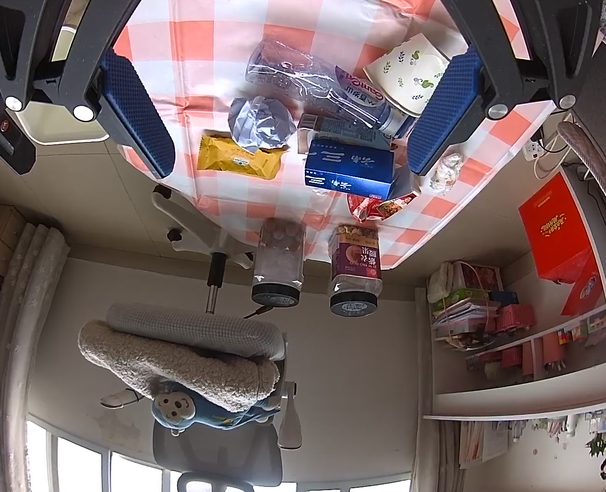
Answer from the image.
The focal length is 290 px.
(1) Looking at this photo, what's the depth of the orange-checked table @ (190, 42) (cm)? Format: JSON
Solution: {"answer_cm": 25.7}
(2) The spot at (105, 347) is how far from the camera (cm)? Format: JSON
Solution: {"answer_cm": 56.6}
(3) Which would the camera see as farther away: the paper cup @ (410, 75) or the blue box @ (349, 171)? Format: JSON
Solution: {"answer": "blue box"}
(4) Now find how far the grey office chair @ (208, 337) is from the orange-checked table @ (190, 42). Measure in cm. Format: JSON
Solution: {"answer_cm": 54.6}
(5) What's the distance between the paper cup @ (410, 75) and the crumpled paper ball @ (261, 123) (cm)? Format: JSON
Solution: {"answer_cm": 16.8}
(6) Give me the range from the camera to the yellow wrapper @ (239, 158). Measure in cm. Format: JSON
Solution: {"answer_cm": 43.0}
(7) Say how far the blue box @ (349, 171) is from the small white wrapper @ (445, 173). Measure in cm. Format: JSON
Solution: {"answer_cm": 18.9}
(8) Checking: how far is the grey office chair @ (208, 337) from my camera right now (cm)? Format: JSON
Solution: {"answer_cm": 57.7}
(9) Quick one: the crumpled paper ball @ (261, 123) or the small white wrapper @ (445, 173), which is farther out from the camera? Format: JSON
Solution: {"answer": "small white wrapper"}
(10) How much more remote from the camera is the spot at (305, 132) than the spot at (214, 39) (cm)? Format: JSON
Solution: {"answer_cm": 9.0}
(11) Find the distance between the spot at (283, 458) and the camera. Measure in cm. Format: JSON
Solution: {"answer_cm": 107.8}
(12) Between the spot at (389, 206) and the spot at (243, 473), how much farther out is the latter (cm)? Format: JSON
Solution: {"answer_cm": 36.4}
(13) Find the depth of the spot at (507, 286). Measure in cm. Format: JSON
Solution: {"answer_cm": 129.6}
